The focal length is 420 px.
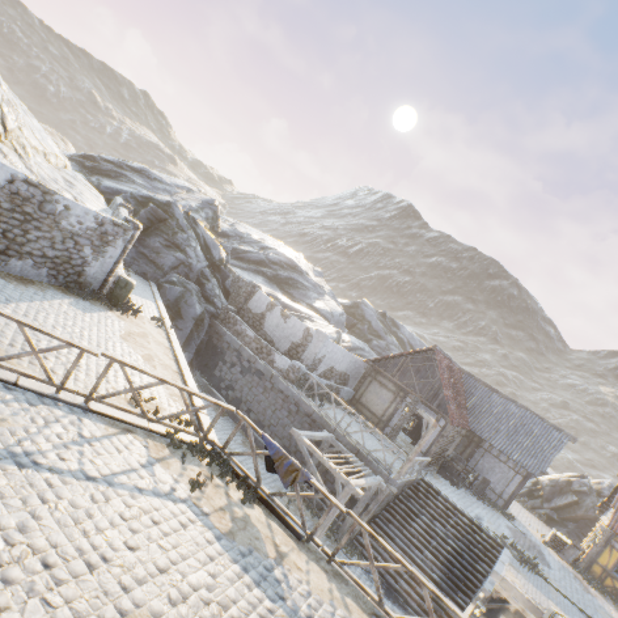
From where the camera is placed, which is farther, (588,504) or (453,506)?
(588,504)

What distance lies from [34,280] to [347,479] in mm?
12703

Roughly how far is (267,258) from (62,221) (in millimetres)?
23860

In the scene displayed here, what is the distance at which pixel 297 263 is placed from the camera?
39709mm

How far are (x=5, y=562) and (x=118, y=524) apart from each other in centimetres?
174

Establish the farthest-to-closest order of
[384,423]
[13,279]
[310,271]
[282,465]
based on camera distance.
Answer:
[310,271] → [384,423] → [13,279] → [282,465]

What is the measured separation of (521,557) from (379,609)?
13.9 meters

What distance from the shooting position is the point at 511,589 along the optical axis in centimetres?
1495

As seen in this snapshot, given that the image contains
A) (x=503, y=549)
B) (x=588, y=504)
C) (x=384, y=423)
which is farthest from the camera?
(x=588, y=504)

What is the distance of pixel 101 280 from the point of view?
15.6 meters

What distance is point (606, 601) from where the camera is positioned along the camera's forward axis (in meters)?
21.1

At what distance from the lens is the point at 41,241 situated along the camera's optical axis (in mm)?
12942

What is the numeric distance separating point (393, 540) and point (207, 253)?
1916cm

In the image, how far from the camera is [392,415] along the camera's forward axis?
2470 centimetres

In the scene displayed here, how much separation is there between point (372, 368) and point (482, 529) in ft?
33.1

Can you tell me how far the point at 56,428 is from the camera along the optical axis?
24.6 ft

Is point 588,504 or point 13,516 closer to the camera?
point 13,516

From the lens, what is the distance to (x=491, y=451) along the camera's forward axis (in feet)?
87.2

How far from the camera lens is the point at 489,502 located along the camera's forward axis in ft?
82.4

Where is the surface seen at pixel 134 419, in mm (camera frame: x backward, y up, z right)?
(-9315, -2525, -3990)

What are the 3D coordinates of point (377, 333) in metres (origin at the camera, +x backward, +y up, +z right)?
(-43.74, -2.55, 7.02)

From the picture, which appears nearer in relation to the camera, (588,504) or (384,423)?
(384,423)

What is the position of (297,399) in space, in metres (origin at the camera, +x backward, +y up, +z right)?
(-21.00, -4.59, -0.60)
